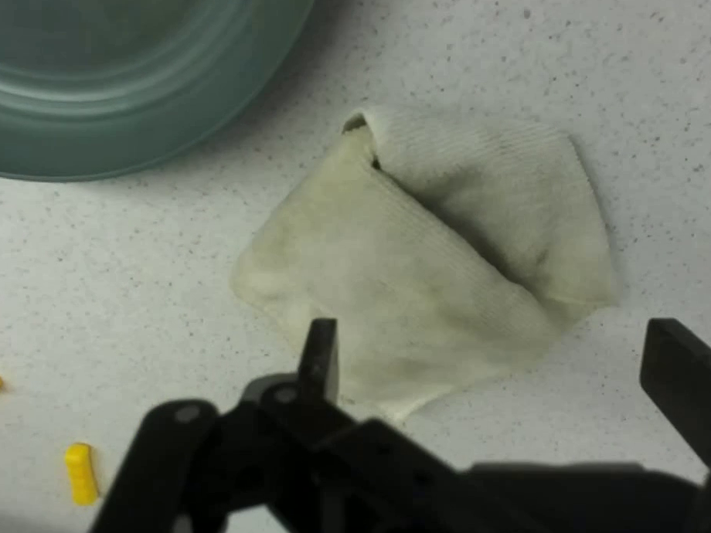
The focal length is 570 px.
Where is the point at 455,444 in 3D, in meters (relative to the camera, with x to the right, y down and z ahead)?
(0.061, 0.109, 0.345)

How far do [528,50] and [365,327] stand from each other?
0.134 metres

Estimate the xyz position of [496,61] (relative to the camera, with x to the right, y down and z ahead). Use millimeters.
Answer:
(56, -81, 223)

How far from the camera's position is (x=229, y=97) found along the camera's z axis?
212 millimetres

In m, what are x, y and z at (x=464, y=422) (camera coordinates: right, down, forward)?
(0.065, 0.093, 0.334)

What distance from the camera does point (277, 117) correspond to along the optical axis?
0.244 meters

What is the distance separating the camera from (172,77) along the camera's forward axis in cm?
22.9

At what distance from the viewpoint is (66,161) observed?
0.235 meters

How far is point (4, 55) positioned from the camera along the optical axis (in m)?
0.235

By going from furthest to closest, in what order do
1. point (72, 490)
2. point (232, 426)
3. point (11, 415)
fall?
point (72, 490) → point (11, 415) → point (232, 426)

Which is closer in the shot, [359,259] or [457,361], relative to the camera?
[359,259]

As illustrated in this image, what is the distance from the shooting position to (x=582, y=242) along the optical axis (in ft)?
0.805

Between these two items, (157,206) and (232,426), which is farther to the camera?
(157,206)

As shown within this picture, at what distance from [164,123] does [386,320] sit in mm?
122

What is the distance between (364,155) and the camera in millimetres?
201

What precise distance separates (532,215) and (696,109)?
0.079m

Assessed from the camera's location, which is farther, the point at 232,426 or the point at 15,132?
the point at 15,132

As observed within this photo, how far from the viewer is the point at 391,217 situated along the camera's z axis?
0.210 m

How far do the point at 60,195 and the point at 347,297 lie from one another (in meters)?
0.148

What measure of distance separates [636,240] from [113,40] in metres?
0.241

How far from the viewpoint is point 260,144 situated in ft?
0.827

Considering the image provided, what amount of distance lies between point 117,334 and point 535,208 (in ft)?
0.773

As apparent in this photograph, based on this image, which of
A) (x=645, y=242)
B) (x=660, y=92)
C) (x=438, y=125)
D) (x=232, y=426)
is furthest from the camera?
(x=645, y=242)
